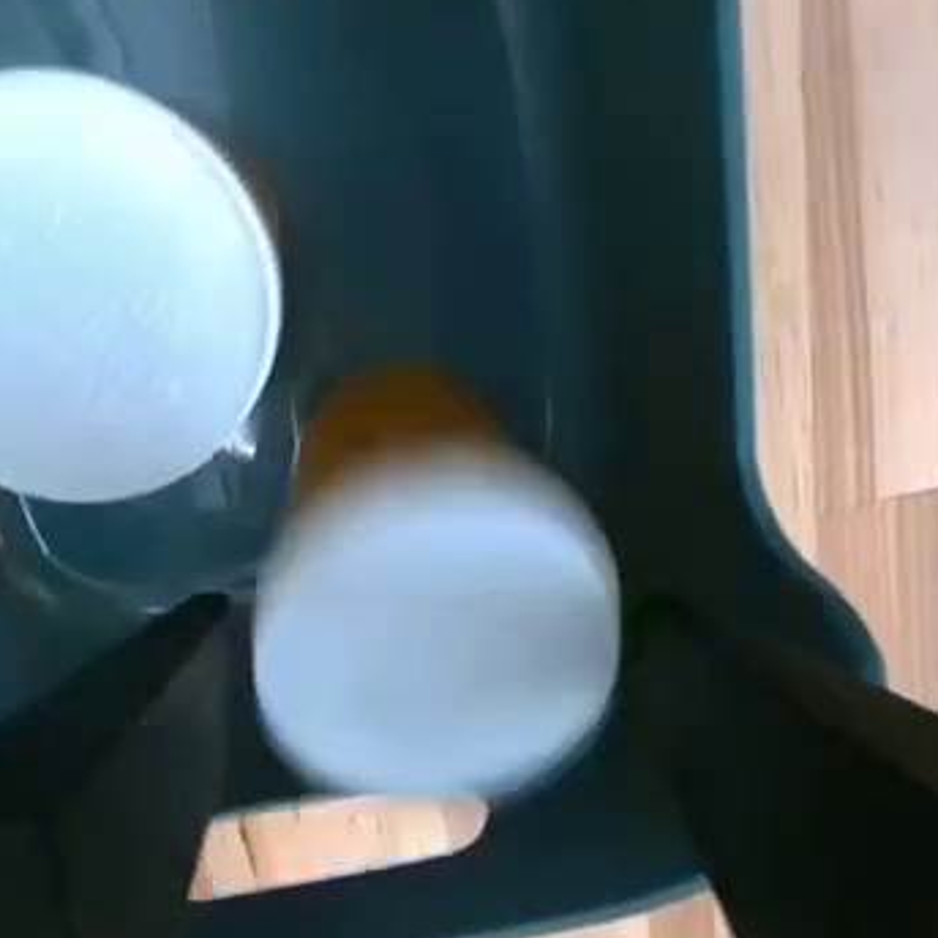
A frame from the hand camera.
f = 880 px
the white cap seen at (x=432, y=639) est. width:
0.037 meters
